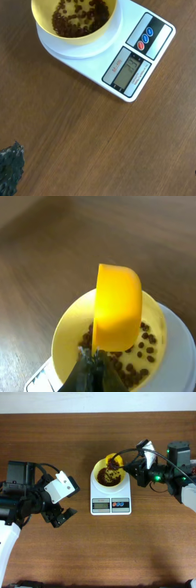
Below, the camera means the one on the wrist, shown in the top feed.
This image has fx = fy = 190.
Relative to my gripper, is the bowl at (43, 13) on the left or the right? left
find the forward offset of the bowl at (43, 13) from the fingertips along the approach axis 23.3 cm
